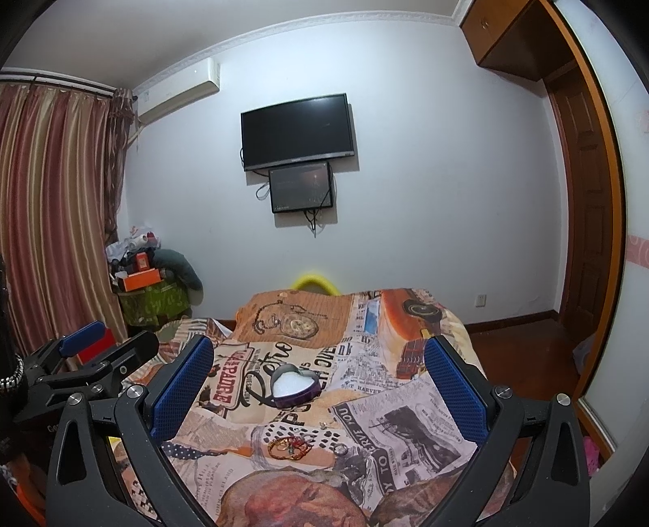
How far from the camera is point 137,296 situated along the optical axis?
4.695 ft

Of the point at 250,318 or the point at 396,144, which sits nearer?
the point at 250,318

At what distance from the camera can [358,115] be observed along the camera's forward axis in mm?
1388

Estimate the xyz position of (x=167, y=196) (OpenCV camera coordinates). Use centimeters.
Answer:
(-121.2, -58.8, 173.4)

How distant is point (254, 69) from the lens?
4.606 feet

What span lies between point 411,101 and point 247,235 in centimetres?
146.1

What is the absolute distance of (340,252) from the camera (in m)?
1.613

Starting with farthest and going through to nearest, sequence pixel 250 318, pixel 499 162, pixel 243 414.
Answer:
pixel 499 162
pixel 250 318
pixel 243 414

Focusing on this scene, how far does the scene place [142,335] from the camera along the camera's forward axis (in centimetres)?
12.8

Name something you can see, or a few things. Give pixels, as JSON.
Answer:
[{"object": "small silvery ring", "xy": [340, 449]}]

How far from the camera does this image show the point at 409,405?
396mm

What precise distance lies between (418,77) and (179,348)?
2.183 m

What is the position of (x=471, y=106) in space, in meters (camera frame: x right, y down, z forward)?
(1.084, -1.130, 1.217)

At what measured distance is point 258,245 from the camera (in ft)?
5.554

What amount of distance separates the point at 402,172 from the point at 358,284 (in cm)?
78.8

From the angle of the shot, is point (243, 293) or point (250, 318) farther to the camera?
point (243, 293)

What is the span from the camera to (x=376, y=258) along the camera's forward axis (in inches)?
62.23

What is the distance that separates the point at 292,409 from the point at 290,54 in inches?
80.95
